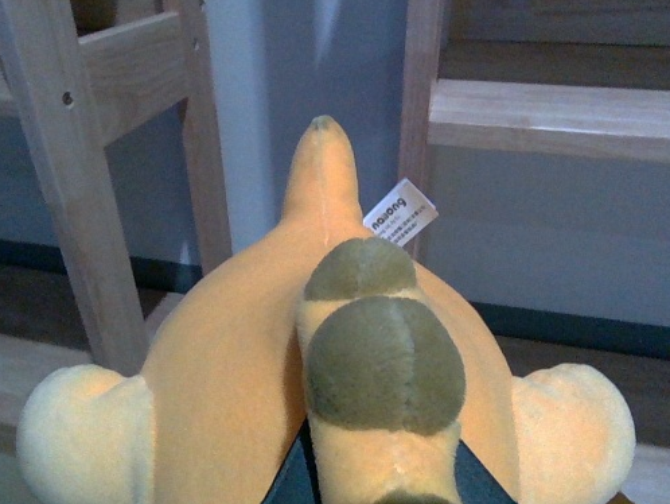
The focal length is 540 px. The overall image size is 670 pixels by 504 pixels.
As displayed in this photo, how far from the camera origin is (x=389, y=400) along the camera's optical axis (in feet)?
0.213

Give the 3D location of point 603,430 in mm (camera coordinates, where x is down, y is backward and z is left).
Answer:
(53, -158, -79)

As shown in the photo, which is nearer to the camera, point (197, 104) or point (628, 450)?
point (628, 450)

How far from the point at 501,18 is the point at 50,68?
431mm

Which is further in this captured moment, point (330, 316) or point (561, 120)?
point (561, 120)

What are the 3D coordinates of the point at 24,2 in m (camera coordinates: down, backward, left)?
(-0.170, -0.357, 0.211)

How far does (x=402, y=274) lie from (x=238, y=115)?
626mm

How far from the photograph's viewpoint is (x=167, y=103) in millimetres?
543

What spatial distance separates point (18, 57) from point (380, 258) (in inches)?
15.09

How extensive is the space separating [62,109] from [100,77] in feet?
0.214

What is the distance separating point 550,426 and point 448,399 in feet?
0.339

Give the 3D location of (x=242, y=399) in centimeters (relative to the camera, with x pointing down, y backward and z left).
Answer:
(3.3, -11.7, 2.0)

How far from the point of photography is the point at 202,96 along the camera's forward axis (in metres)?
0.618

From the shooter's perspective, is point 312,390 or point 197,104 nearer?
point 312,390

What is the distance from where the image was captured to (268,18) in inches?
23.59

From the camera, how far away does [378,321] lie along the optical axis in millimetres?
70

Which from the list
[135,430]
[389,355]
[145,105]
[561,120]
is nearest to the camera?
[389,355]

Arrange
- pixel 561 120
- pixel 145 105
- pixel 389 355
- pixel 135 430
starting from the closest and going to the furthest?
pixel 389 355 < pixel 135 430 < pixel 561 120 < pixel 145 105

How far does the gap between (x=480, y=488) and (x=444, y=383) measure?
0.015 m

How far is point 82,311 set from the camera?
1.621ft

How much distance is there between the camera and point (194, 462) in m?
0.119

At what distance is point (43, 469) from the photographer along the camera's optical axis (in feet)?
0.467

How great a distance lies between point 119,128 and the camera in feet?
1.596
